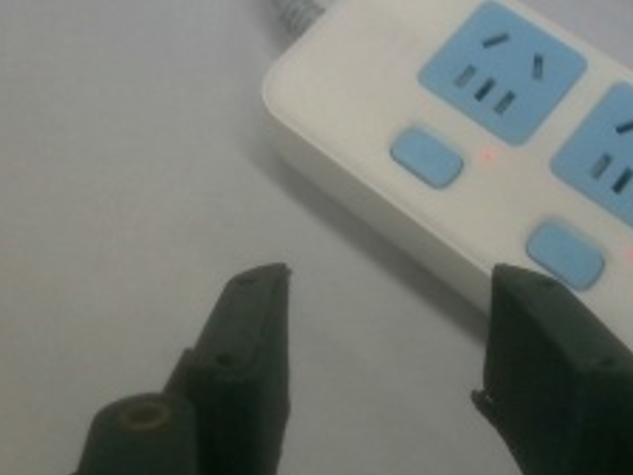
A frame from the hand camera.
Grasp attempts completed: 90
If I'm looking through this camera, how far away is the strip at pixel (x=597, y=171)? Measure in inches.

6 in

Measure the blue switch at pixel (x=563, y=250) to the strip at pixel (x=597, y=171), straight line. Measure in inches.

1 in

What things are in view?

A power strip on a pale grey surface and two dark gripper fingers.

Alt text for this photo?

A robot gripper's dark fingers near a white and blue power strip on a plain pale surface.

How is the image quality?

Dim, hazy and slightly blurry

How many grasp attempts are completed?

90 grasp attempts

